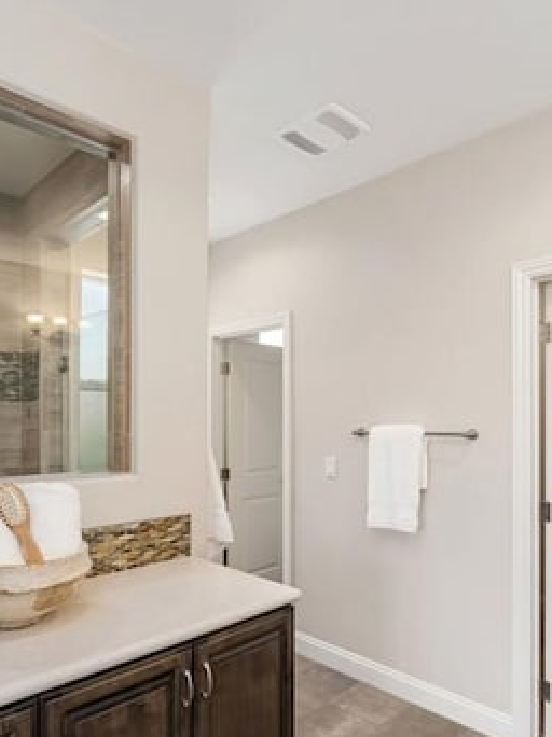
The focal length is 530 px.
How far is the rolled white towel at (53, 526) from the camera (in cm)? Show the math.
Opposite edges: (49, 482), (64, 558)
Actual size ≈ 21.3 cm
Size in pixels = sqrt((64 - 49)^2 + (558 - 482)^2) = 77 px
Distance from the camera = focal length * actual size / size in pixels = 530 * 21.3 / 77 = 146.6 cm
